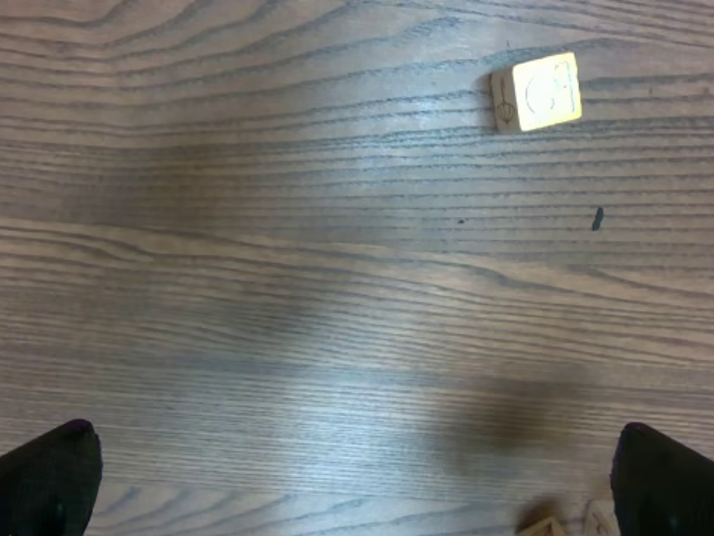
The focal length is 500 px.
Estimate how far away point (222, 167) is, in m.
0.255
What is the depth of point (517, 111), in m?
0.227
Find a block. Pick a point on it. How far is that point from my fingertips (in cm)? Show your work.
Where the fingertips would meet: at (345, 449), depth ≈ 9.5 cm
Block: at (535, 88), depth ≈ 22.4 cm
Forward = object depth - fingertip depth = 22.4 - 9.5 = 12.9 cm
Right of the fingertips ≈ 8.5 cm
Down from the fingertips ≈ -11.9 cm
Total distance = √(forward² + right² + down²) = √(12.9² + 8.5² + (-11.9)²) = 19.5 cm
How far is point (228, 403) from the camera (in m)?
0.291
